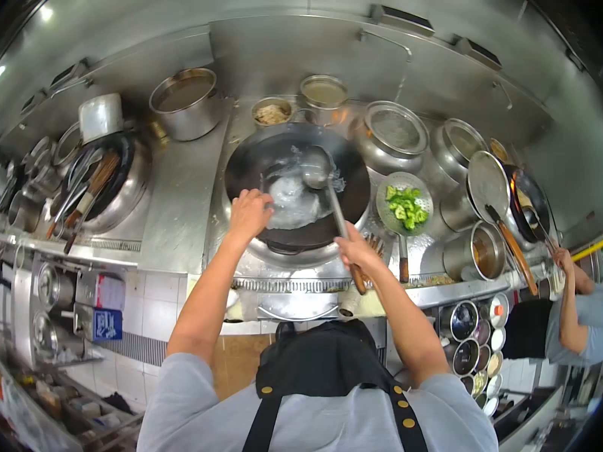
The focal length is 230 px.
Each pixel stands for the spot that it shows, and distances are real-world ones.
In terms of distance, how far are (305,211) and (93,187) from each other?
2.912 ft

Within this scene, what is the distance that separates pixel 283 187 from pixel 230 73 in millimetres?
795

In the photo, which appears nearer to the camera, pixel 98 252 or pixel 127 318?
pixel 98 252

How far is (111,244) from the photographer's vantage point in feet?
2.661

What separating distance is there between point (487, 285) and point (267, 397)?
1017mm

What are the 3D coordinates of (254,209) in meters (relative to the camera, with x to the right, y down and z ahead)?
(-0.101, -0.035, 0.495)

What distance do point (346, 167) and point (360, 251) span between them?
0.382m

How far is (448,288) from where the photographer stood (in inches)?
29.80

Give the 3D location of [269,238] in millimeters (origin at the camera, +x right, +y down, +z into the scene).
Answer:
(-87, 33, 624)

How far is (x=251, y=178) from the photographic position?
0.761 meters

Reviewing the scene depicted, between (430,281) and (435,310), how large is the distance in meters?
0.123

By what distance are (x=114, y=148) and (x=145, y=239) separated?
51.3cm

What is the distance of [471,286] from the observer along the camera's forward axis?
769 millimetres

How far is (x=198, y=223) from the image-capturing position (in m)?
0.785

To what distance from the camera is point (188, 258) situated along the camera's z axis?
737 millimetres

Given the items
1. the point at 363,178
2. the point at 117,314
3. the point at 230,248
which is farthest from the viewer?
the point at 117,314

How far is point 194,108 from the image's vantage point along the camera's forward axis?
811 mm

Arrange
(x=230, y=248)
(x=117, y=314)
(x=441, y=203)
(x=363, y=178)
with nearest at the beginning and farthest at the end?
(x=230, y=248), (x=363, y=178), (x=441, y=203), (x=117, y=314)

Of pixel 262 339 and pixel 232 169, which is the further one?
pixel 262 339

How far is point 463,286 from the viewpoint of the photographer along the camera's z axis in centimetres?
76.4

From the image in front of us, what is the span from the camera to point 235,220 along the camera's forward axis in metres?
0.484

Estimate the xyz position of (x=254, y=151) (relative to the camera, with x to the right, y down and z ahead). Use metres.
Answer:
(-0.158, -0.252, 0.742)

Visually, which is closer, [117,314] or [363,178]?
[363,178]
